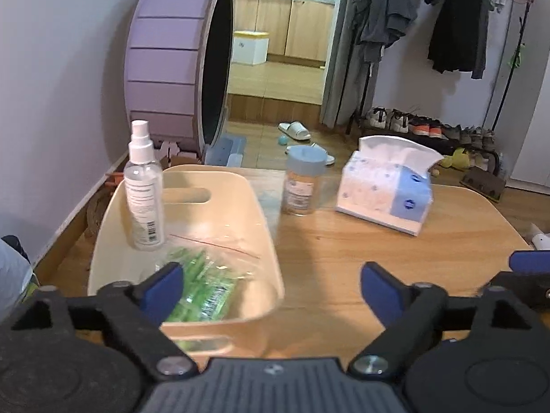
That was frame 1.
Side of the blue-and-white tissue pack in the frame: right.
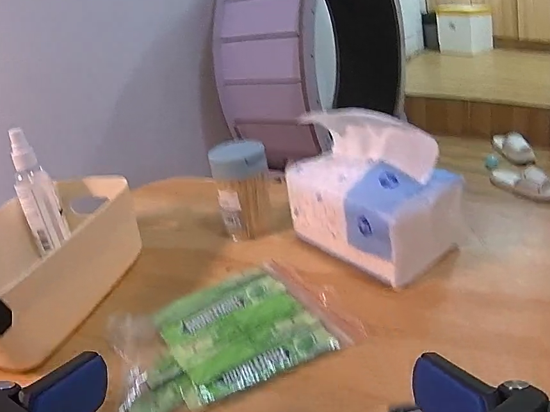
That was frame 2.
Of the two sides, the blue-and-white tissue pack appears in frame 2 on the right.
